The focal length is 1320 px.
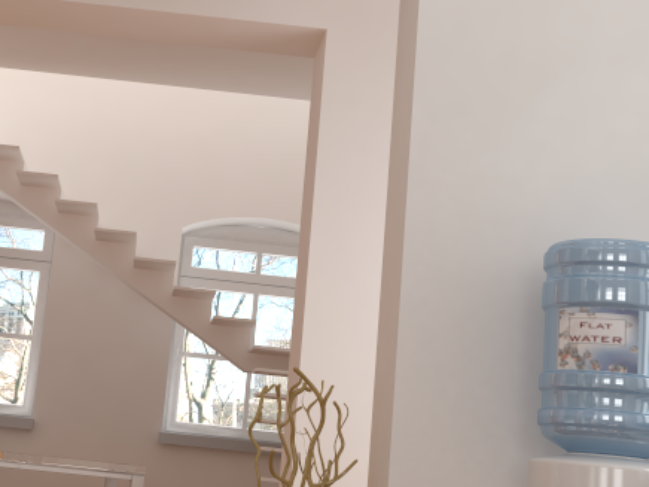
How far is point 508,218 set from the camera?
407 centimetres

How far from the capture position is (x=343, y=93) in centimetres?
662

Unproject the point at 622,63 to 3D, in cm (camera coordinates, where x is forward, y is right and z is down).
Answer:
(420, 92, -56)

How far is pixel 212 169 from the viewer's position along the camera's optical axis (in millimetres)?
10492

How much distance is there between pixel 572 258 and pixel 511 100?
0.66 metres

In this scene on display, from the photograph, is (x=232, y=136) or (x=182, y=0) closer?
(x=182, y=0)

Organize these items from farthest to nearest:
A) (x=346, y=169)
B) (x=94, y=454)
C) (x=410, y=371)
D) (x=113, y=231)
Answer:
(x=94, y=454) → (x=113, y=231) → (x=346, y=169) → (x=410, y=371)

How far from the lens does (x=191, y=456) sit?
10118 millimetres

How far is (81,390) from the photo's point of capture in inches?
397

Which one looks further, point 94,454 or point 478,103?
point 94,454

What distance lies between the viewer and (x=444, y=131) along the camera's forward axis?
4087mm

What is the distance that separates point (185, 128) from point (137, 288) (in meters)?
1.57

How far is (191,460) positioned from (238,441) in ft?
1.29

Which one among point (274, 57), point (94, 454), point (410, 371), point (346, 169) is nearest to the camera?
point (410, 371)

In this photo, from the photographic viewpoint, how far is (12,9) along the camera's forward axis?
21.9ft

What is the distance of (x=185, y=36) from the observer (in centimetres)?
693

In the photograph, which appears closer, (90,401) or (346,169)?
(346,169)

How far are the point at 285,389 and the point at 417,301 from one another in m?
8.52

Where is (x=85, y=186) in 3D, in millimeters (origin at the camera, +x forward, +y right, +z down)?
(10327, -1890, -444)

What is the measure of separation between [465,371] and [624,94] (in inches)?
39.6

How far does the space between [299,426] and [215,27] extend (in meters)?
2.07

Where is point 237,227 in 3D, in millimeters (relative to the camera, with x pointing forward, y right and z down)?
(10804, -714, -134)

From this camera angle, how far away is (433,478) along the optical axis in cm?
391
